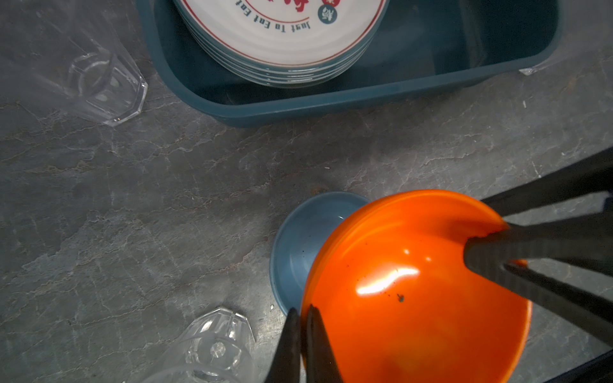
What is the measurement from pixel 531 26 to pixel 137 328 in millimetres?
464

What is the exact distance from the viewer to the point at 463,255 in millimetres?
110

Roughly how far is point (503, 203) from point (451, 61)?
0.213m

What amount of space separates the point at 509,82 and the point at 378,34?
0.184 m

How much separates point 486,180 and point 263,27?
0.295 meters

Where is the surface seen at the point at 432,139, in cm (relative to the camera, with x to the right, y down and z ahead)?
(15.1, -6.1, 25.0)

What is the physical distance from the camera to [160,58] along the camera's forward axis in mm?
137

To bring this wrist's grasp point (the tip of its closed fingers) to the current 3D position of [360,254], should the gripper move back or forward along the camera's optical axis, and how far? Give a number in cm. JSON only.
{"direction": "forward", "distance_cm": 3.1}

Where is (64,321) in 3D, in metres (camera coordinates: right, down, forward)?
(-0.207, 0.102, 0.185)

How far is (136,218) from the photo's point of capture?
197 millimetres

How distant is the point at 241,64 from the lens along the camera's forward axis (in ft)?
0.581

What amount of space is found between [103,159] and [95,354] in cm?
16.2

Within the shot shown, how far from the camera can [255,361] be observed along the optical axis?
208mm

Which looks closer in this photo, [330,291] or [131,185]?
[330,291]

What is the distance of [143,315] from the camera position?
0.195 m

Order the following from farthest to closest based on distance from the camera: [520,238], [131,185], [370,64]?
[370,64] → [131,185] → [520,238]

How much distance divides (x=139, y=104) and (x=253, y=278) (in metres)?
0.187

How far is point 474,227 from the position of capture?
11.1cm

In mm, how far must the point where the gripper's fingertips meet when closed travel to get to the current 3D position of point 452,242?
93

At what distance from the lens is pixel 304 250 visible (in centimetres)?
21.8

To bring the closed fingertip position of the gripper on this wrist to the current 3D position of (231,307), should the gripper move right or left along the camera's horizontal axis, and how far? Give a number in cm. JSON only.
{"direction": "left", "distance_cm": 7.0}

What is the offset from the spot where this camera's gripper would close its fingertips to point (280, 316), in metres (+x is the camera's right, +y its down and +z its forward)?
(-0.023, 0.062, 0.120)

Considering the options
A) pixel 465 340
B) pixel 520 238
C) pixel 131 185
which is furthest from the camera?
pixel 131 185

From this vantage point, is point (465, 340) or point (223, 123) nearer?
point (465, 340)

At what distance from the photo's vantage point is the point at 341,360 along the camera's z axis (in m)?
0.115

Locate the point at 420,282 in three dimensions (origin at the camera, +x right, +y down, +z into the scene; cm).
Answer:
(7.1, 5.0, 13.1)
